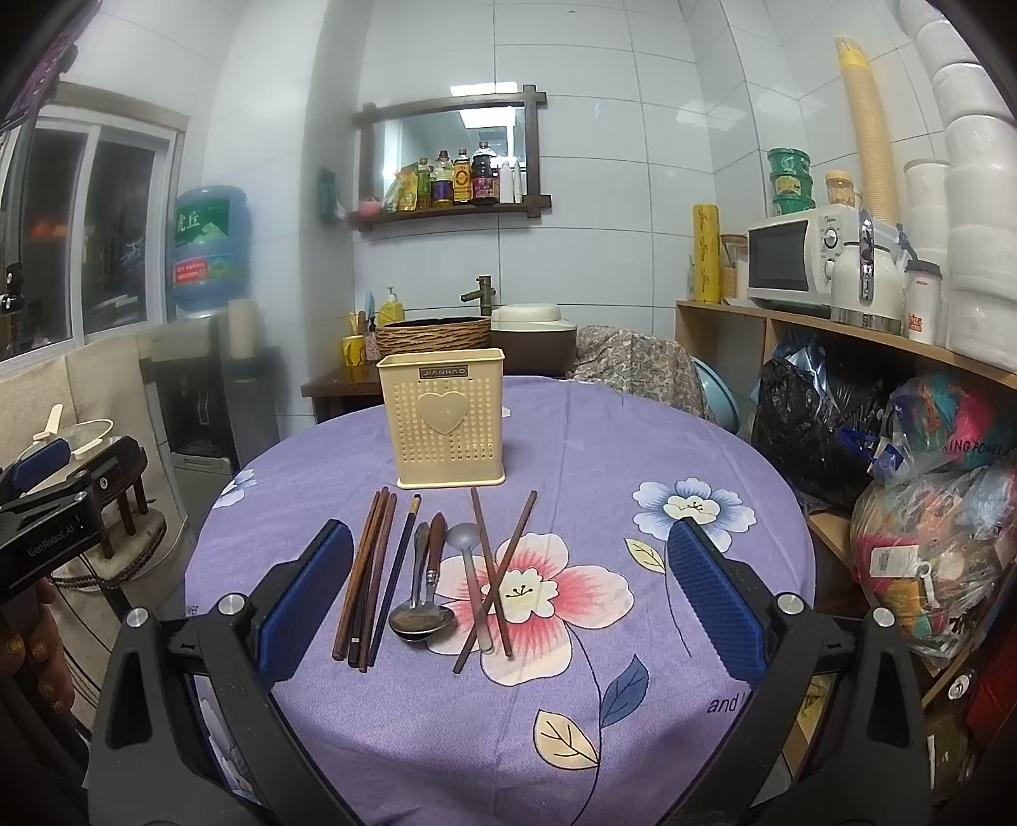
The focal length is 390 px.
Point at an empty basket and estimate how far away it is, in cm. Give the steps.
Location: (443, 420)
Endpoints: (388, 421), (501, 416)
Size in pixels = sqrt((501 - 388)**2 + (421 - 416)**2) = 113 px
True size ~ 13.0 cm
Distance from the camera = focal length * true size / size in pixels = 390 * 13.0 / 113 = 44.9 cm
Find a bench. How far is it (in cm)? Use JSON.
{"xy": [636, 731], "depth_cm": 16.0}
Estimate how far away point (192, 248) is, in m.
0.781
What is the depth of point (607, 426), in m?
0.636
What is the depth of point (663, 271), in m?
1.378
